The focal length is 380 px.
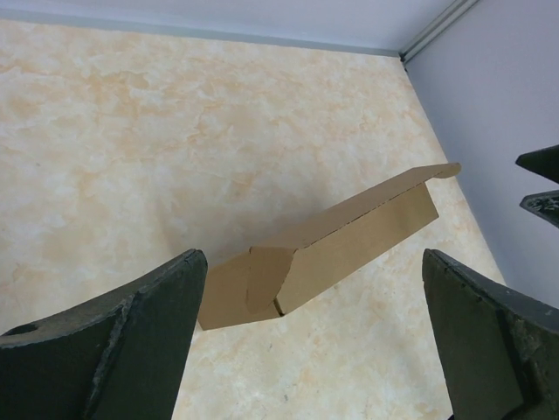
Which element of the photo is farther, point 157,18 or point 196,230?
point 157,18

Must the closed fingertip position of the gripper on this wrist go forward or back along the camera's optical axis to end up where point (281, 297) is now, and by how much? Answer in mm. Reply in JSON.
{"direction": "forward", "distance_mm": 161}

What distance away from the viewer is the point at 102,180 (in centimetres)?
45.7

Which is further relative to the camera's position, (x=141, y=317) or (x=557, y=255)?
(x=557, y=255)

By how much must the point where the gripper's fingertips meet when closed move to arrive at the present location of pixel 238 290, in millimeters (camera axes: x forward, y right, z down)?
(193, -49, 53)

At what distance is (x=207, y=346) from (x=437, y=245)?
0.487 meters

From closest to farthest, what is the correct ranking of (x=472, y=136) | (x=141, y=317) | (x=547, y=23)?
(x=141, y=317), (x=547, y=23), (x=472, y=136)

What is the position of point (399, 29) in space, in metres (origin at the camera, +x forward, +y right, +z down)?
(0.847, 0.278, -0.417)

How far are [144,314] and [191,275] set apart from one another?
0.119 feet

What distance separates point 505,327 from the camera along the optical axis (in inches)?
3.19

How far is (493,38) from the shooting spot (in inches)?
30.94

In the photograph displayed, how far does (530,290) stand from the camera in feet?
2.708

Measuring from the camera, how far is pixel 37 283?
39.1 centimetres

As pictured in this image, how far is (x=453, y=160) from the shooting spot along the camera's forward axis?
2.934ft

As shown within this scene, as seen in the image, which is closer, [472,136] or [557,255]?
[557,255]

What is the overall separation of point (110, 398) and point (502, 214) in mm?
945

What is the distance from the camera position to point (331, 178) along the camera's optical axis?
64.0 centimetres

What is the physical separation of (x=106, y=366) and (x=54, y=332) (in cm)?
1.4

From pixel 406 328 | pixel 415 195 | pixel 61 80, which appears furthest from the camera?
pixel 406 328

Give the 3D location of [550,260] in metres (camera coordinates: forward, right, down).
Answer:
(0.779, 0.600, 0.111)

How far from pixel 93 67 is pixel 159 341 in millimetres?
493

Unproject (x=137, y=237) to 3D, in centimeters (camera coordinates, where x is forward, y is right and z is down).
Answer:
(45.3, -16.3, 3.2)

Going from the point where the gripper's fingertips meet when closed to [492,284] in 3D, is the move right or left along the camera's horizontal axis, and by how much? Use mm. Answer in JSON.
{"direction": "right", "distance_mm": 47}

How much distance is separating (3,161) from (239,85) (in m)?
0.333

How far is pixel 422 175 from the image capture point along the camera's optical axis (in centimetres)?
41.2

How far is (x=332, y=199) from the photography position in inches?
24.60

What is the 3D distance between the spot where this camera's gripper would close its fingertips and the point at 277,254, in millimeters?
129
